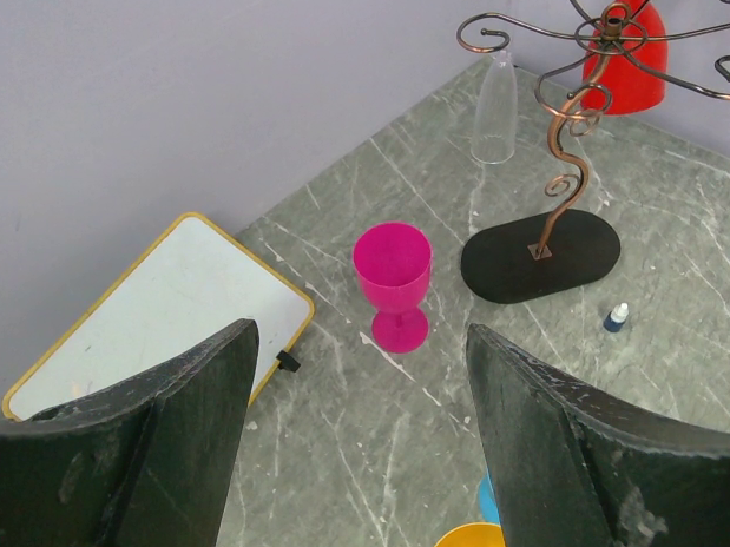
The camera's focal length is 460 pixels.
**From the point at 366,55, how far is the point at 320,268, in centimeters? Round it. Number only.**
34

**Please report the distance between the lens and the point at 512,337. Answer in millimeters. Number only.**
586

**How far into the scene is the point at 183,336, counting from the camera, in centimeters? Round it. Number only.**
55

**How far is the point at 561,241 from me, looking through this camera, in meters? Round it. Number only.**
0.64

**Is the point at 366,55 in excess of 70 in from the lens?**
no

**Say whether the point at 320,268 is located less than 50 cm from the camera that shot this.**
no

